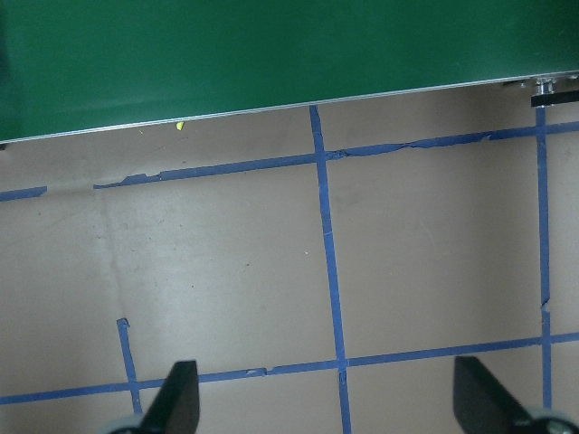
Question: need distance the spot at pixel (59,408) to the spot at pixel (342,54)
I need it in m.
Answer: 0.511 m

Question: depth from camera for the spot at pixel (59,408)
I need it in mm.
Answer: 499 mm

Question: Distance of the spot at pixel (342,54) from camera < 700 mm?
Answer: Yes

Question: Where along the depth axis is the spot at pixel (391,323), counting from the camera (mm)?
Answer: 483 mm

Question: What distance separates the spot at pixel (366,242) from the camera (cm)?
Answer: 46.9 cm

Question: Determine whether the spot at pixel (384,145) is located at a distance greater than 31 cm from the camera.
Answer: Yes

